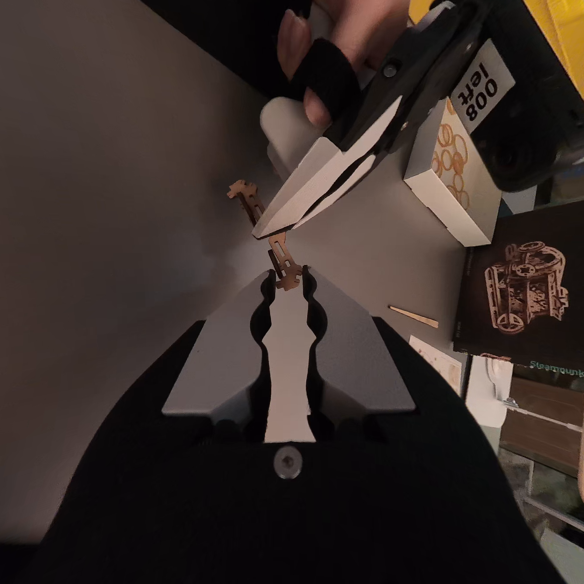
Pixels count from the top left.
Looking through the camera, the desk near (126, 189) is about 14.9 cm away.
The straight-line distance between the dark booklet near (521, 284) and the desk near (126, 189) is 42.1 cm.
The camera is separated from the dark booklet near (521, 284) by 30.6 cm.
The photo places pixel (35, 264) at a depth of 12.8 cm.
